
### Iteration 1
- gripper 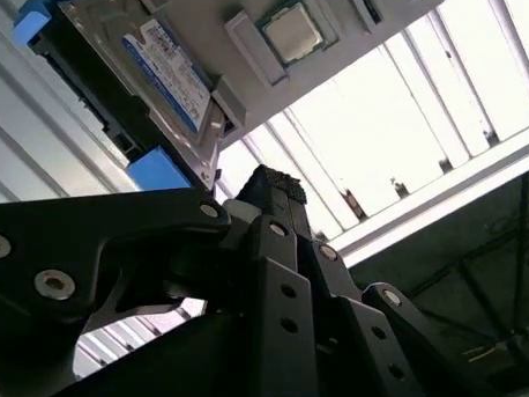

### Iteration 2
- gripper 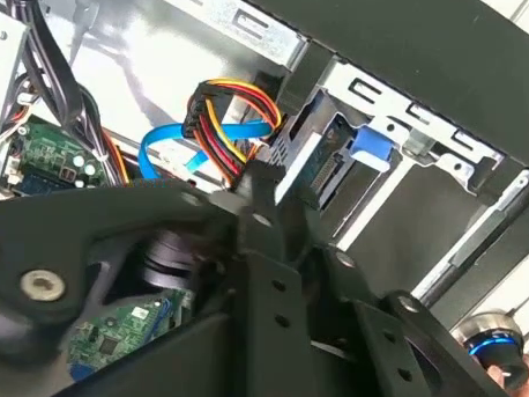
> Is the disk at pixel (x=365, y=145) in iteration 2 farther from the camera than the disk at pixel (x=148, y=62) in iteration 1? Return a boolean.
false
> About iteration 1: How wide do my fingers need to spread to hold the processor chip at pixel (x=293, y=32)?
0.031 metres
